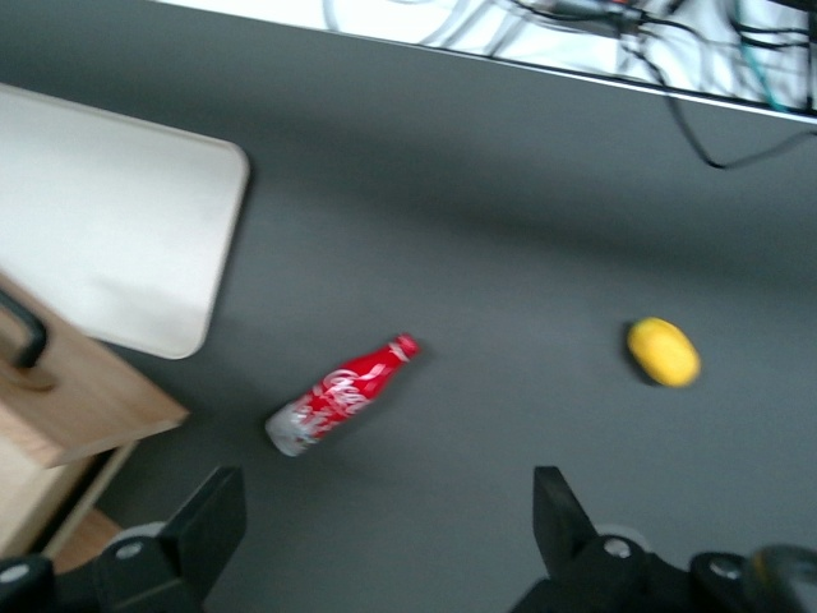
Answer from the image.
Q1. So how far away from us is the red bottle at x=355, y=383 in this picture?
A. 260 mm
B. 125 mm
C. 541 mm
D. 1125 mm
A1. C.

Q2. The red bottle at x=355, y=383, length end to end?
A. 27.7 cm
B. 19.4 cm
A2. B.

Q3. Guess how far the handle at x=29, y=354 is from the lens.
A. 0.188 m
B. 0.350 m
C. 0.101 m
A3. B.

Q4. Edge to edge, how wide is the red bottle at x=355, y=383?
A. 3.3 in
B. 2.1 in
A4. B.

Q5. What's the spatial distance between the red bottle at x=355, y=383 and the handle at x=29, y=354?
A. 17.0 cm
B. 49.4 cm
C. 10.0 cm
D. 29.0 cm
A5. D.

